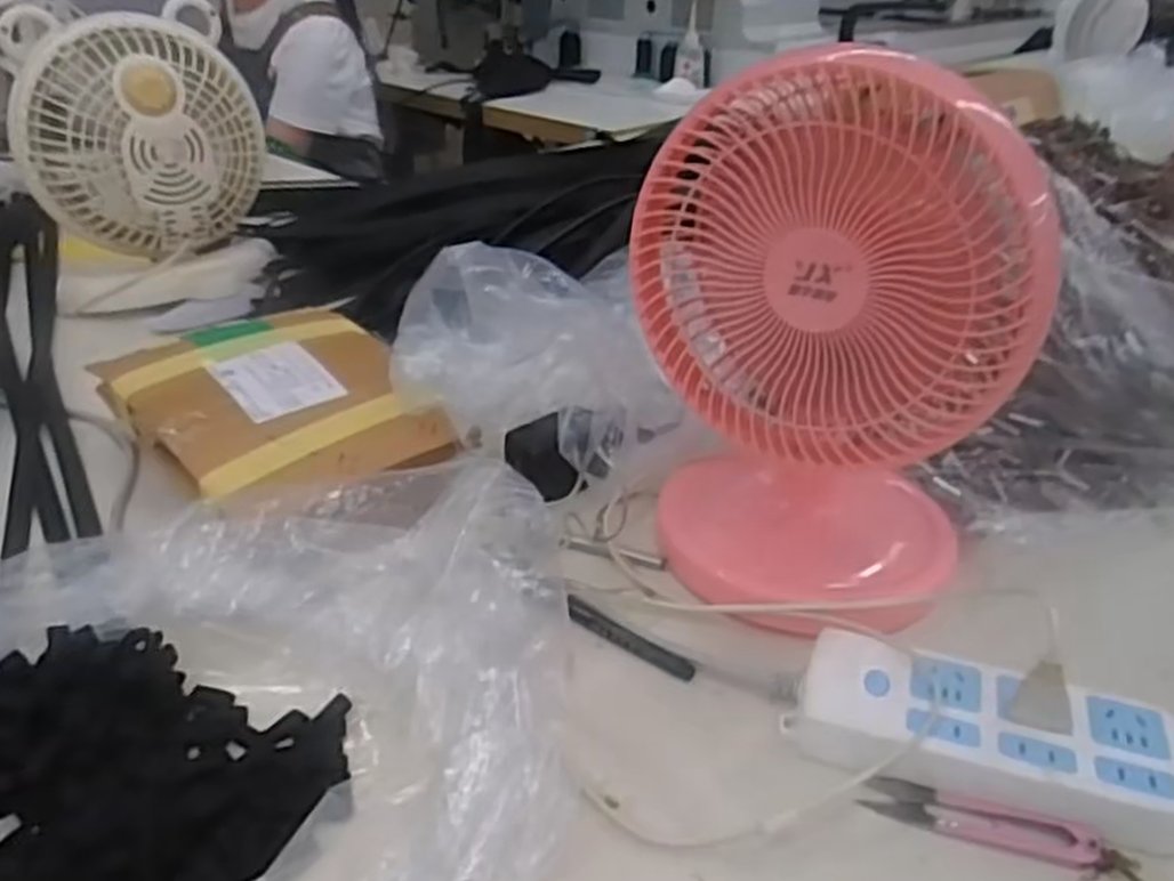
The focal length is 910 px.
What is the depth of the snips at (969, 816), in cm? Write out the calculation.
Endpoints: (863, 800), (1102, 860)
Actual size ~ 11.5 cm
Apparent size = sqrt((1102 - 863)**2 + (860 - 800)**2) = 246 px
Depth = focal length * actual size / apparent size = 910 * 11.5 / 246 = 42.5 cm
